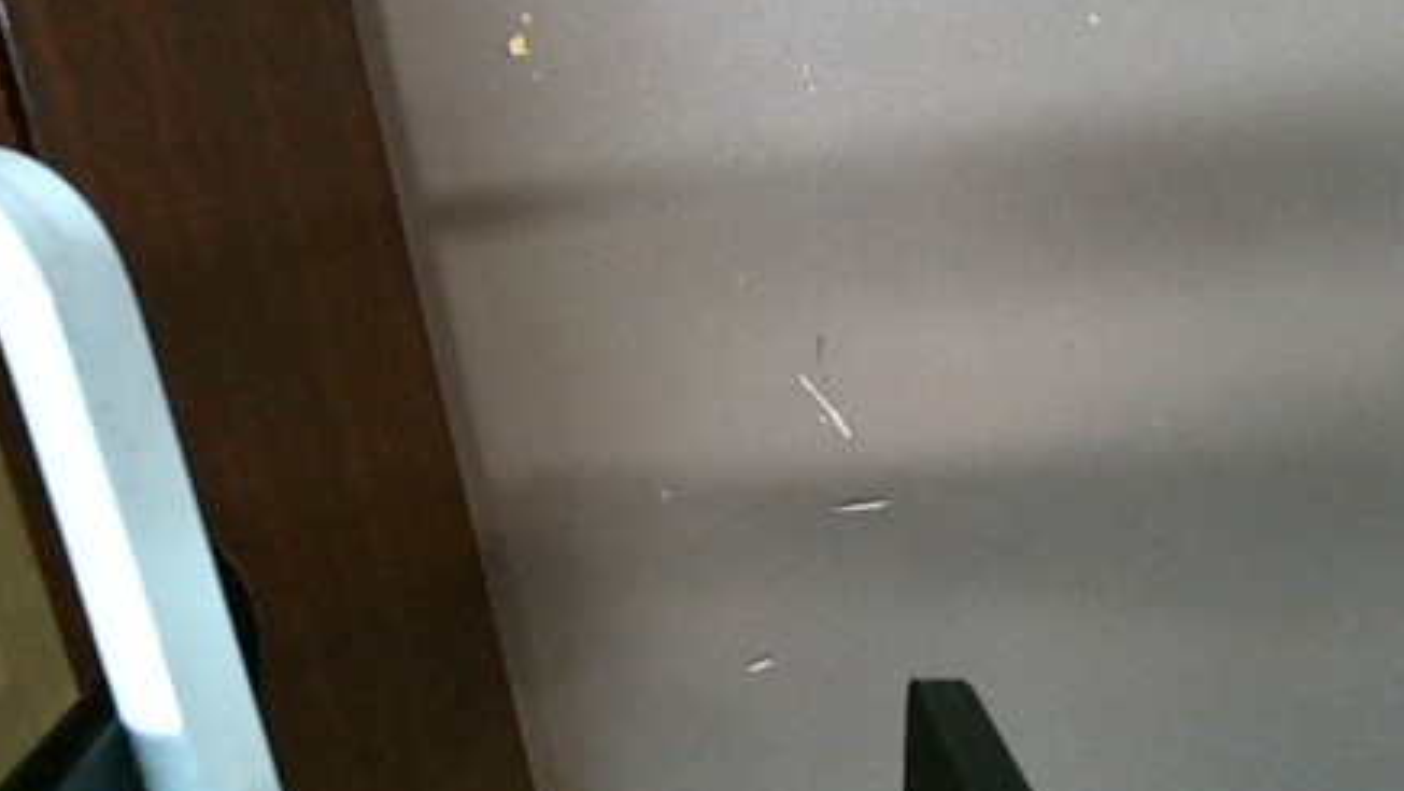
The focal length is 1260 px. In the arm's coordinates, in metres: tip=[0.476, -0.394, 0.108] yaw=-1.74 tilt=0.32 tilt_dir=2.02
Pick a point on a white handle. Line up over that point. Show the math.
White handle: pixel (40, 259)
Going straight down, the gripper lands at: (711, 378)
Error right in the image ≈ -0.037 m
Error up in the image ≈ 0.070 m
Image right, in the arm's axes = (cos(yaw), sin(yaw)) = (cos(-1.74), sin(-1.74)) = (-0.168, -0.986)
Image up, in the arm's axes = (-sin(yaw), cos(yaw)) = (0.986, -0.168)
Move = error right × image right + error up × image up = -0.037 × (-0.168, -0.986) + 0.070 × (0.986, -0.168) = (0.075, 0.025) m
Target = tip + move = (0.476, -0.394) + (0.075, 0.025) = (0.551, -0.369) m
Length of the move = √(0.075² + 0.025²) = 0.079 m
Lined up already (within 0.02 m)? 0.079 ≥ 0.02, so no
